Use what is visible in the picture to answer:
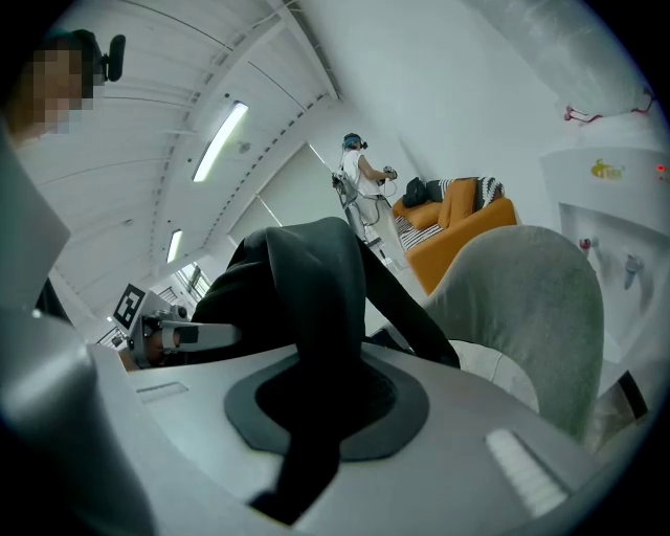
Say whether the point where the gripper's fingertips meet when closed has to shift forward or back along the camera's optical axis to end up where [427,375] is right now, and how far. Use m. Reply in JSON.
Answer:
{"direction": "back", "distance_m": 0.050}

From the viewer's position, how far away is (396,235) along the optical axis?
1.608 meters

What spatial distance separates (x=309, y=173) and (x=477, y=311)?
11.612 ft

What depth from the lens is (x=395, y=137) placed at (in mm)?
1619

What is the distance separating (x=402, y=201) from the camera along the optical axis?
187.9cm

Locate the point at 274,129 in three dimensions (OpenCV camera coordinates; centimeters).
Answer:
(-107.2, -252.2, 232.8)

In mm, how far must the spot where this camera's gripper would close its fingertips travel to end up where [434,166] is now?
1784

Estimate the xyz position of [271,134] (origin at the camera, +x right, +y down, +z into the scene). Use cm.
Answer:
(-115.9, -248.4, 241.7)

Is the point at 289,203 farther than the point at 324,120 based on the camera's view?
Yes

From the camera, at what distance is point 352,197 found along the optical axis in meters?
1.594

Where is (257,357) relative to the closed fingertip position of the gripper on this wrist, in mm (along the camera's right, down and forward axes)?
(-33, -4, -35)

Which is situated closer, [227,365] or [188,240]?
[227,365]

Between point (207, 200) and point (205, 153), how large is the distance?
5.833ft

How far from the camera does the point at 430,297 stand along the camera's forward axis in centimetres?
34.9

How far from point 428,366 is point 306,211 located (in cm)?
370.6

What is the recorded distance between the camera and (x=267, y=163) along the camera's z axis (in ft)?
9.837

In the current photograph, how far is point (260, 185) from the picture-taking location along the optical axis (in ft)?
10.754

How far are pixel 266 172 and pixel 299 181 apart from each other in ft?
2.666

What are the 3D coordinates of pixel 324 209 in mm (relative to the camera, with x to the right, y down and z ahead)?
(-187, -1206, 3379)

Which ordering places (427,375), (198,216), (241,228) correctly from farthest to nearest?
1. (241,228)
2. (198,216)
3. (427,375)

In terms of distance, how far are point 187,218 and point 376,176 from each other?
3.767 metres

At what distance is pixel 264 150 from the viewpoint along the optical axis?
2.731m

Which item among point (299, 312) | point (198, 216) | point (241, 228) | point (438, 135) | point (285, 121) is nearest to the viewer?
point (299, 312)

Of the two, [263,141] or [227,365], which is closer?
[227,365]

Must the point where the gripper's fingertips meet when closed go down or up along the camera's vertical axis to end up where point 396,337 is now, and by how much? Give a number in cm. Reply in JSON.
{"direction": "down", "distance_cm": 13.5}

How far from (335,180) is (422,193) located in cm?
100.9

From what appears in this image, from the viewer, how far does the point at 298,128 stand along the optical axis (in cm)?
253.7
